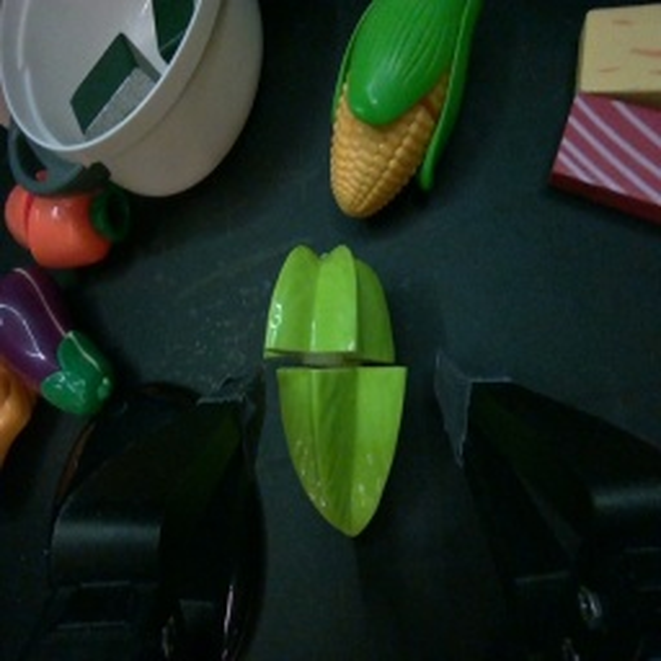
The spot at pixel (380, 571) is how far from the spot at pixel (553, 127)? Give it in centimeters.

I get 15.4 cm.

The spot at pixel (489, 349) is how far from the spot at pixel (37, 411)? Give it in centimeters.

I get 25.7 cm.

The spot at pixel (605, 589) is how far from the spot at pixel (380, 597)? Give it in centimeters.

I get 11.2 cm.

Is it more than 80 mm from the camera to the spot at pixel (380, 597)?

Yes.

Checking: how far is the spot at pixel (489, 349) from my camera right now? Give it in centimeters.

It's about 16.3 cm away.

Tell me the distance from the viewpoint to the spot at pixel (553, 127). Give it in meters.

About 0.165 m from the camera.

